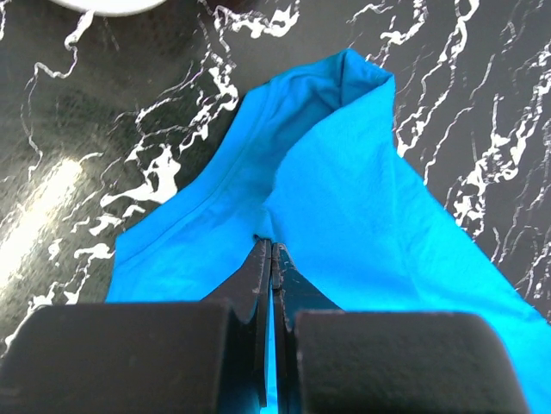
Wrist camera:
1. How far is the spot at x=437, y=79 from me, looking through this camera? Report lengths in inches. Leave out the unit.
12.3
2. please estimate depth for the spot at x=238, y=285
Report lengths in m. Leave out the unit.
0.095
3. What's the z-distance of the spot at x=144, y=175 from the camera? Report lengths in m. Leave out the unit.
0.228
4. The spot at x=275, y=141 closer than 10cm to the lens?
no
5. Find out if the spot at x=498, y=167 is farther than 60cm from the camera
no
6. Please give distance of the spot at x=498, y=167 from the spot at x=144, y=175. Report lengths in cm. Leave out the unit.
34.8
